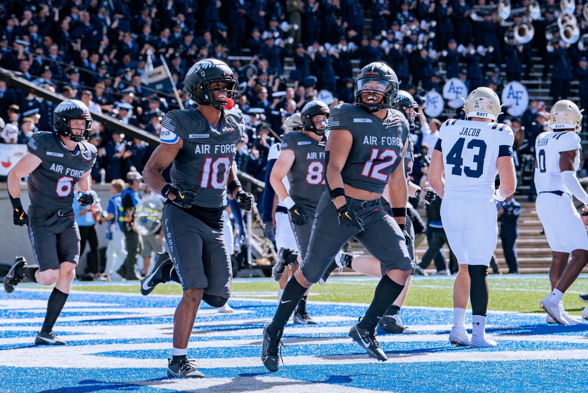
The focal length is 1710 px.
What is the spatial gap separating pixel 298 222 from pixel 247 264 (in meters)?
16.4

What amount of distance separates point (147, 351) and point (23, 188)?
1808 centimetres

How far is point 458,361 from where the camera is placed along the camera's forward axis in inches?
402

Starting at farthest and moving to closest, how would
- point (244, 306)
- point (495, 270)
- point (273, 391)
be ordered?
point (495, 270) → point (244, 306) → point (273, 391)

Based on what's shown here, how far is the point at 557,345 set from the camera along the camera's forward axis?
37.6ft

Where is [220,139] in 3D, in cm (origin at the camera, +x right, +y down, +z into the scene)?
(-43, -33, 998)

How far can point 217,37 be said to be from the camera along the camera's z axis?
42781mm

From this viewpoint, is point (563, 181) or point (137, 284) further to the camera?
point (137, 284)

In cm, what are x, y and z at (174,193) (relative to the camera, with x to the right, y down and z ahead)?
(-67, -2, 955)

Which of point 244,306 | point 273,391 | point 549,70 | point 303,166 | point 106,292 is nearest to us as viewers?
point 273,391

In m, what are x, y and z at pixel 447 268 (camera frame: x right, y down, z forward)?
(2.86, 1.34, 31.78)

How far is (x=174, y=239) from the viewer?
31.9ft

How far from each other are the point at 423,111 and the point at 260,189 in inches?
342

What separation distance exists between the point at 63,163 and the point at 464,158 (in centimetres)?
320

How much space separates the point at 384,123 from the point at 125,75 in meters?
25.6

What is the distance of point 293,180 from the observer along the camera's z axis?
1458 cm

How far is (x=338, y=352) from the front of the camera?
1124cm

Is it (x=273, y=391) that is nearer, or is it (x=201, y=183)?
(x=273, y=391)

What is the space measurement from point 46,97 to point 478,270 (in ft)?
67.7

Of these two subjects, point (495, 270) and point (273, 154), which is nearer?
point (273, 154)

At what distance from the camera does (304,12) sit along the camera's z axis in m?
45.8

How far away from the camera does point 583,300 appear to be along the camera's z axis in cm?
1659

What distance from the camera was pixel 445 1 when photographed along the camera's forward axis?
49000 mm
